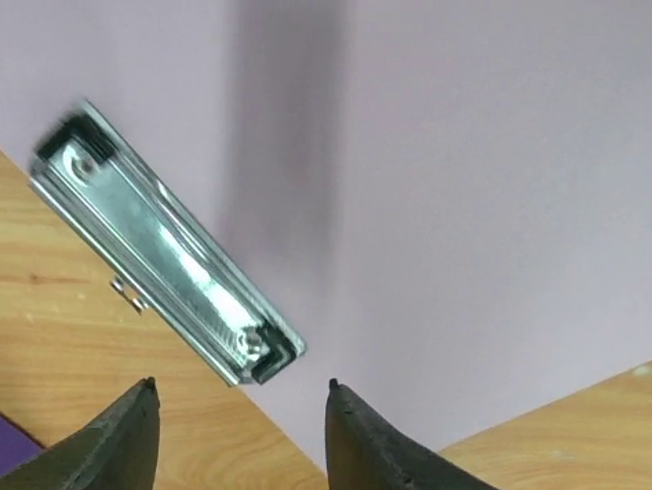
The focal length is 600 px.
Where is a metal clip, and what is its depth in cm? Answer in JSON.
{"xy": [95, 181], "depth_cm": 17.2}
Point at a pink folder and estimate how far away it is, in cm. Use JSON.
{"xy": [490, 174], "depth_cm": 15.2}
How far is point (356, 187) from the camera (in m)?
0.16
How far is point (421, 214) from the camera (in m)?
0.16
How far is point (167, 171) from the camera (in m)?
0.17
